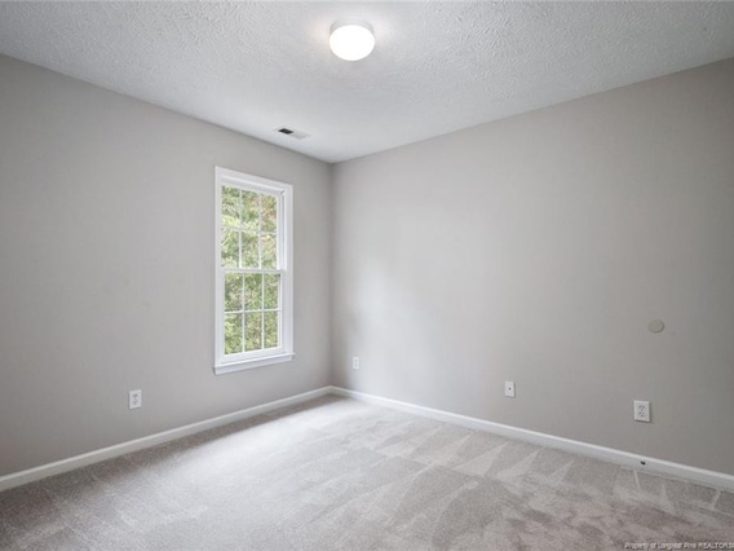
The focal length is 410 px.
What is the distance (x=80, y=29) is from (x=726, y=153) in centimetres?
376

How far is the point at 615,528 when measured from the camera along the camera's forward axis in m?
2.10

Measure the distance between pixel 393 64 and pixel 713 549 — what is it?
298cm

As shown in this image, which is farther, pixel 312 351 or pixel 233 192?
pixel 312 351

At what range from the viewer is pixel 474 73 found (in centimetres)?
266

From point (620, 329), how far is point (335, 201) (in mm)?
2922

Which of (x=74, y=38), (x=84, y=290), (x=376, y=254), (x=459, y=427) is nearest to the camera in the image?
(x=74, y=38)

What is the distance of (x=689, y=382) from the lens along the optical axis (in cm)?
266

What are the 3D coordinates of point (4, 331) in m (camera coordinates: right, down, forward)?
(-2.12, 0.33, 2.31)

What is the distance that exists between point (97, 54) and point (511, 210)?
3.02 m

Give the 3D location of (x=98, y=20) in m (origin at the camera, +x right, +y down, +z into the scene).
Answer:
(-1.38, -1.32, 2.06)

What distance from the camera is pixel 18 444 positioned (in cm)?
236

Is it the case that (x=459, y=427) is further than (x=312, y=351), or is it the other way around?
(x=312, y=351)

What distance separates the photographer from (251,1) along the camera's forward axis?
1.97 m

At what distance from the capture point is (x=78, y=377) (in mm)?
2608

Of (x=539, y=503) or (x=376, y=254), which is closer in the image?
(x=539, y=503)

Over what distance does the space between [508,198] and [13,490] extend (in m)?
3.83

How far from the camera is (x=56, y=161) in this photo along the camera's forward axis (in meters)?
2.53

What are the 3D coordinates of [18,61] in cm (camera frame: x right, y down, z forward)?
(-210, -129, 239)

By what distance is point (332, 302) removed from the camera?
15.0 feet

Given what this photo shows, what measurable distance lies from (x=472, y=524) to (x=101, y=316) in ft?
8.57

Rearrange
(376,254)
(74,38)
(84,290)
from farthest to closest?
(376,254)
(84,290)
(74,38)

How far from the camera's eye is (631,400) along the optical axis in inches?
112
